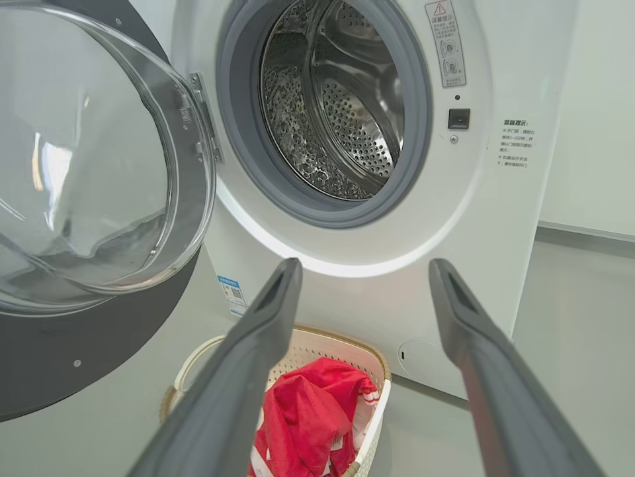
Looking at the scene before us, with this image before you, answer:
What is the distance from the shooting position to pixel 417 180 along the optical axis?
0.399 metres

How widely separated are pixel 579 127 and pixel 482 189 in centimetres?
65.9

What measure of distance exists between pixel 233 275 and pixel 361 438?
1.315 feet

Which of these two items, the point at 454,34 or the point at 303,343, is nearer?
the point at 454,34

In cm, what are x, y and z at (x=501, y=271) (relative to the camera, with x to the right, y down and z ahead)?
(22.2, 4.0, 36.8)

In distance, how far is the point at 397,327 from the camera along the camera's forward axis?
19.77 inches

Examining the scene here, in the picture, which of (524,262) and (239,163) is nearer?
(524,262)

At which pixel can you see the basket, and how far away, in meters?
(339, 338), 0.510 meters

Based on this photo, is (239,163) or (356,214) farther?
(239,163)

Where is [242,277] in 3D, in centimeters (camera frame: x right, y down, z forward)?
(-15.0, 7.9, 66.7)

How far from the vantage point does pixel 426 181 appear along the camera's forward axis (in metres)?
0.393

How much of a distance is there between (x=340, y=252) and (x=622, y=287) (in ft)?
2.435

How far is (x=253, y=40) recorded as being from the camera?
1.556 feet

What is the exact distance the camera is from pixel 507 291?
375 mm

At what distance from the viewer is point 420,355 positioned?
506 millimetres

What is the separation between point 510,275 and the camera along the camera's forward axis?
14.30 inches

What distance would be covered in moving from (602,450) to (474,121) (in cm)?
51.7

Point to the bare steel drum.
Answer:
(339, 112)

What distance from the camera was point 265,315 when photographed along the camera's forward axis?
8.4 cm
